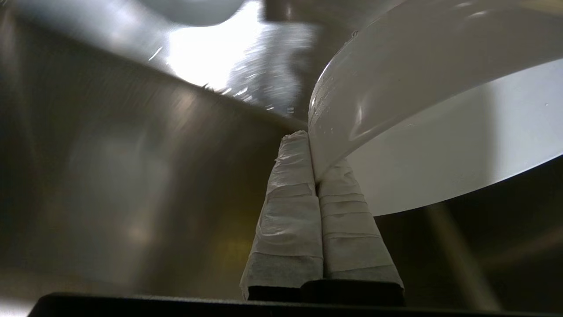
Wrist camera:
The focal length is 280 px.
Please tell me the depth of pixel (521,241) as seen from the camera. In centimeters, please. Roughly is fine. 26 cm.
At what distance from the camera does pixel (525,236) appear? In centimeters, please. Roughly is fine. Depth: 26 cm.
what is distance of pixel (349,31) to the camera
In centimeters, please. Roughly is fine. It's about 26 cm away.
